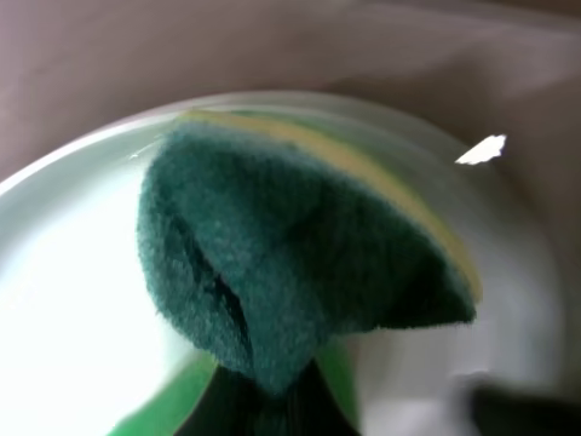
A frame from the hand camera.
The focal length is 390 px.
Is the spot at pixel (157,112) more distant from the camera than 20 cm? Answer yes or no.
No
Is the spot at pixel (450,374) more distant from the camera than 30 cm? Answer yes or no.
No
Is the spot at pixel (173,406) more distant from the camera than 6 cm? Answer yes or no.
Yes
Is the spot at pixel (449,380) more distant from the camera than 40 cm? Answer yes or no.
No
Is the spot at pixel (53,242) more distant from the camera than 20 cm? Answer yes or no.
No
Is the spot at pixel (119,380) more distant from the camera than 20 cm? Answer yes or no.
No
